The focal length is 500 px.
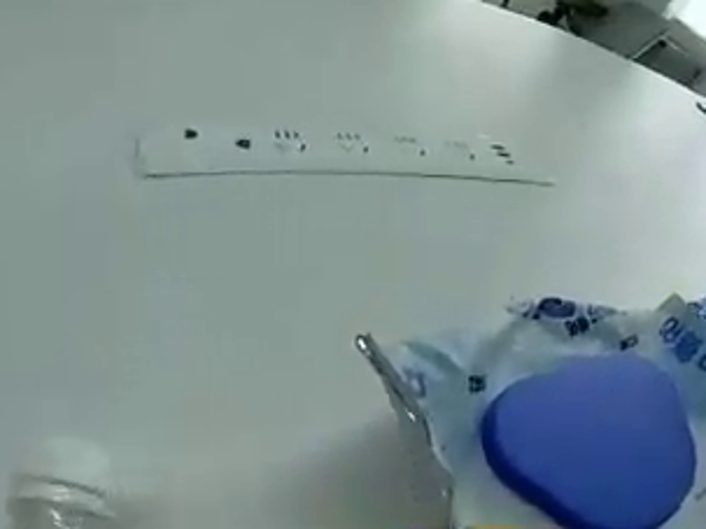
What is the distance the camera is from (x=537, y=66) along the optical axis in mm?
605

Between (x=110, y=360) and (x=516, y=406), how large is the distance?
0.482 feet

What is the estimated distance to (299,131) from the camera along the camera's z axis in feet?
1.014

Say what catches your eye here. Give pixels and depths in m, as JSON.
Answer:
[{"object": "white power strip", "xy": [341, 150], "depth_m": 0.305}, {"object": "white table", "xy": [47, 297], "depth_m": 0.179}]

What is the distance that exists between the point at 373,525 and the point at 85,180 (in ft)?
0.706

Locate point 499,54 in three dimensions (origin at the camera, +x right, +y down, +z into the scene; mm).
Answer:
(179, -280, 584)

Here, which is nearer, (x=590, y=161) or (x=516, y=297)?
(x=516, y=297)

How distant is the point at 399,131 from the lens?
0.342m

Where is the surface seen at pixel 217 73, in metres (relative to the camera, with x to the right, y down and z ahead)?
(-0.106, -0.142, 0.341)

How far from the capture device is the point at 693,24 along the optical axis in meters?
1.950

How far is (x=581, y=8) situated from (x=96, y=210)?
2.889 m

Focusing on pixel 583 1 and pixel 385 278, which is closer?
pixel 385 278

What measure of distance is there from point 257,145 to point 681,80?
8.001 feet

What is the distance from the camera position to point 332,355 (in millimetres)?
196

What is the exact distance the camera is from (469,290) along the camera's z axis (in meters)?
0.245

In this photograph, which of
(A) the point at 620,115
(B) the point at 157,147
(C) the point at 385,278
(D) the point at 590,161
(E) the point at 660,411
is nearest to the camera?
(E) the point at 660,411

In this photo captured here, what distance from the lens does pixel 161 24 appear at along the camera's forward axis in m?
0.391

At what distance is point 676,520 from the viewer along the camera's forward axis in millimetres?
127
